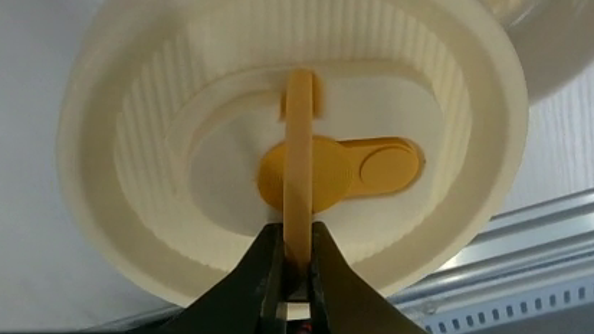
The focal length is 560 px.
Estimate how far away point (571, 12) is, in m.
0.229
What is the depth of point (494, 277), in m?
0.411
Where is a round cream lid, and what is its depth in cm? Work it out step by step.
Position in the image: (170, 121)
Edge pixels: (61, 116), (525, 90)
Size in pixels = sqrt((525 - 61)^2 + (116 - 90)^2) = 465 px
True size: about 11.0 cm
Depth = focal length * true size / size in pixels = 560 * 11.0 / 465 = 13.2 cm
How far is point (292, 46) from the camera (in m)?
0.126
